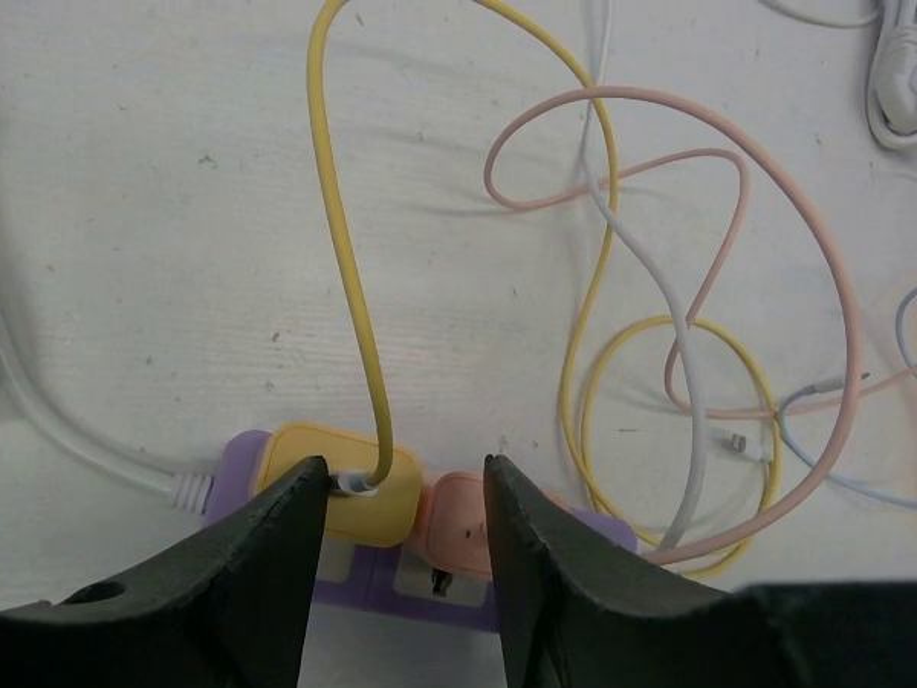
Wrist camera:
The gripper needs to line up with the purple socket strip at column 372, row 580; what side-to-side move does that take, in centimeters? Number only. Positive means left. 1.3
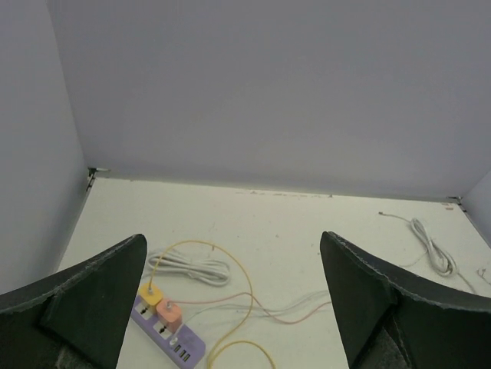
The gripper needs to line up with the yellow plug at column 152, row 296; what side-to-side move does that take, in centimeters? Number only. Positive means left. 15.9
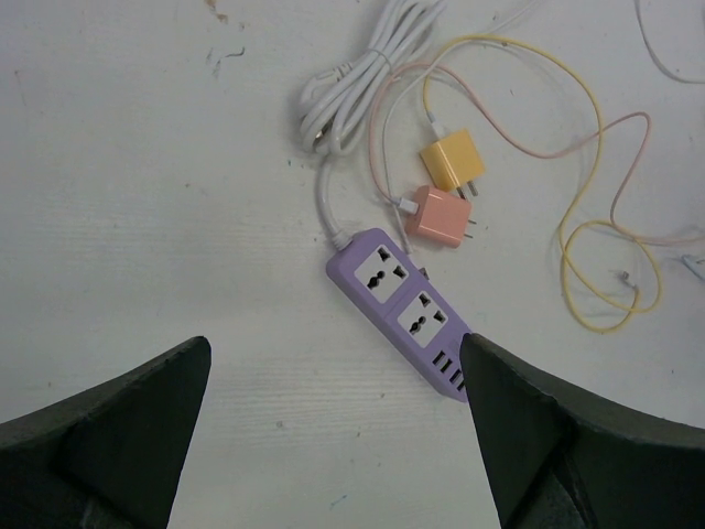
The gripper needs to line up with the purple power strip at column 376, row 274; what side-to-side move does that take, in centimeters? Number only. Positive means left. -2.2
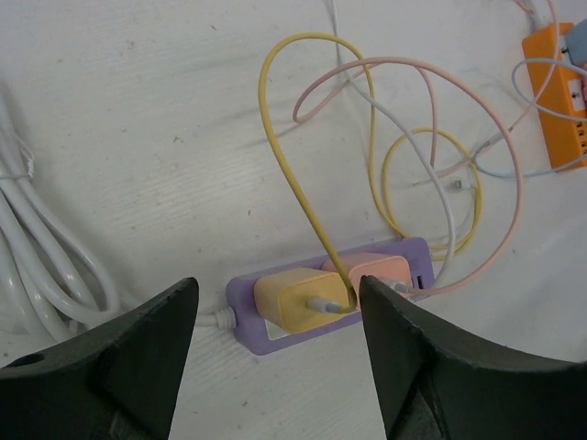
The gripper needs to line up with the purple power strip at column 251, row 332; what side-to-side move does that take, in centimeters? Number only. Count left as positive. 2.2
